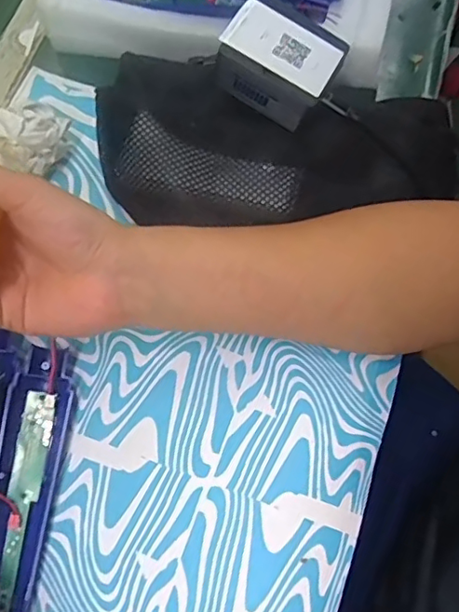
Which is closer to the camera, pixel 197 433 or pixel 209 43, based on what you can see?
pixel 197 433

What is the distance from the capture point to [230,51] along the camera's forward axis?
15.34 inches

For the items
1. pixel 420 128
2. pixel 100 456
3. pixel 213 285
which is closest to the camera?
pixel 213 285

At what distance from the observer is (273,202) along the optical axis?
0.42 metres

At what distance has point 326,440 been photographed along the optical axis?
381 mm

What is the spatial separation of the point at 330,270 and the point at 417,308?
6.1 centimetres

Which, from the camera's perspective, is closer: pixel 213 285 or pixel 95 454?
pixel 213 285

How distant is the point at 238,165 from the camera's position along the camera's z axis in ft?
1.39

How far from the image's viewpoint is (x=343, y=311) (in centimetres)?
36.2

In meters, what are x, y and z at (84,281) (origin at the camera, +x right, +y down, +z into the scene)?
(-0.085, -0.014, 0.343)

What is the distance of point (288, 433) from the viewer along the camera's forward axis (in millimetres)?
386

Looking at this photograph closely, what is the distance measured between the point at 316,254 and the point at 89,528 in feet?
0.74

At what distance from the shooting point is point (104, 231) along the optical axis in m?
0.33

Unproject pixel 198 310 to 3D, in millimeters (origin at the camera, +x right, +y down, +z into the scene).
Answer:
(-18, 3, 350)

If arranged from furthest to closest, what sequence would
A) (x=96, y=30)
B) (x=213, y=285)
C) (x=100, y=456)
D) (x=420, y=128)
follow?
(x=96, y=30) → (x=420, y=128) → (x=100, y=456) → (x=213, y=285)

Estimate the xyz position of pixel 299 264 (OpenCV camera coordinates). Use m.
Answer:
(0.043, -0.026, 0.347)

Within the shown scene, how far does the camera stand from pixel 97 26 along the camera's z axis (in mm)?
476

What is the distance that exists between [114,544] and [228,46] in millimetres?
338

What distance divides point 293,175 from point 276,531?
246 millimetres

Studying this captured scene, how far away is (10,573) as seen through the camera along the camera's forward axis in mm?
361

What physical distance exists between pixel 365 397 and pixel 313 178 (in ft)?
0.53

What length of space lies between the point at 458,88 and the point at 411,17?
2.656 feet

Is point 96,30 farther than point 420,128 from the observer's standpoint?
Yes
